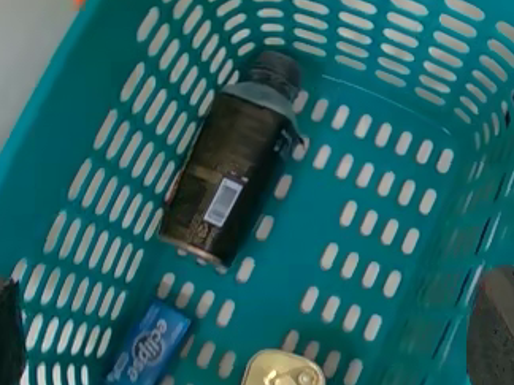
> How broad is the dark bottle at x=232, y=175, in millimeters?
60
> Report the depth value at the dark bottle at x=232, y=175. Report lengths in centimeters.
43.9
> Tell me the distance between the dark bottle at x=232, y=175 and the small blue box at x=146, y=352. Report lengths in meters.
0.150
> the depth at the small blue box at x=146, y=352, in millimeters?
465
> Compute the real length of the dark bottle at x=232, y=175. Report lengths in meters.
0.164
